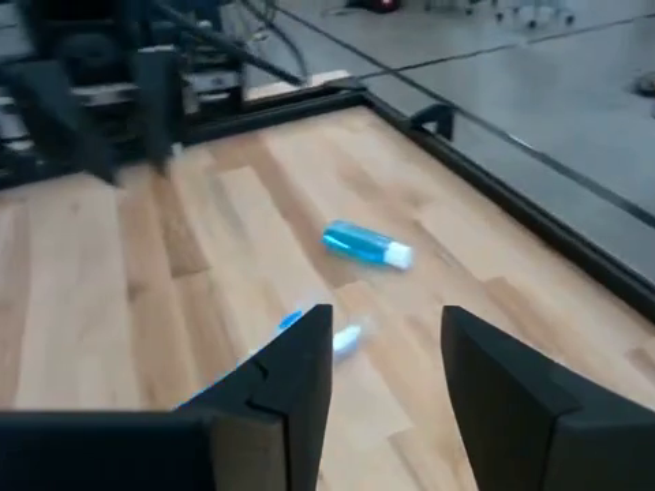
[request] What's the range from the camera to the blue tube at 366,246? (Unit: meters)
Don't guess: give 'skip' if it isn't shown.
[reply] 0.438 metres
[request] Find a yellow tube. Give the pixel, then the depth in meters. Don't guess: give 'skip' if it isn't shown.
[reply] skip
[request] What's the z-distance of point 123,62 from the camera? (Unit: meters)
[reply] 0.272 metres
